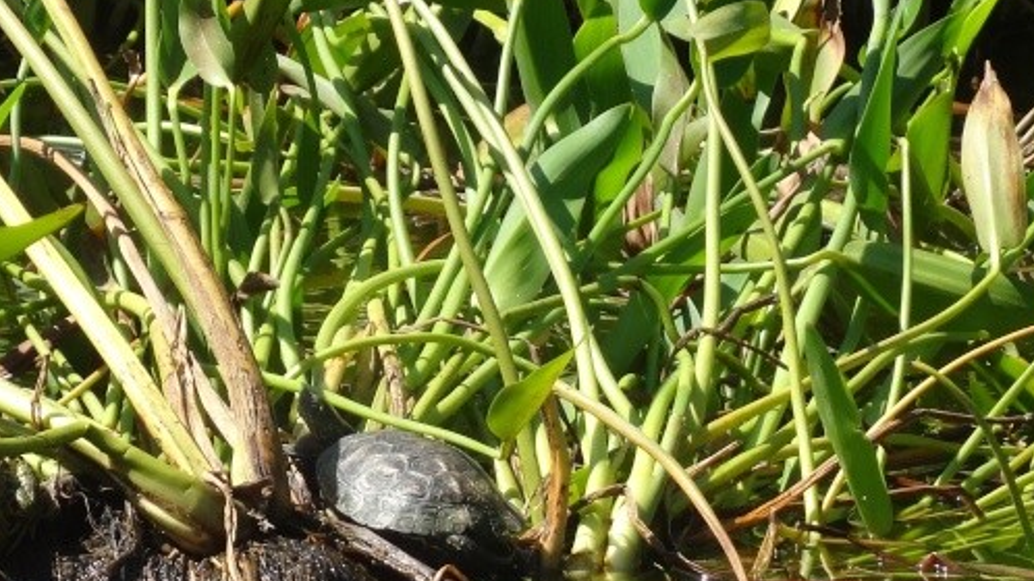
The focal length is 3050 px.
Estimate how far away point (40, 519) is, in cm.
264.8
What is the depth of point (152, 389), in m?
2.69
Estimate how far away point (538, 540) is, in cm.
271.5
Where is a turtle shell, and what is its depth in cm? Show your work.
Location: (418, 494)
Opposite edges: (318, 453), (518, 536)
Size in pixels = √((518 - 318)² + (536 - 453)²) = 217 px
Physical size ≈ 18.8 cm
Depth = focal length × physical size / size in pixels = 3050 × 18.8 / 217 = 264.2 cm
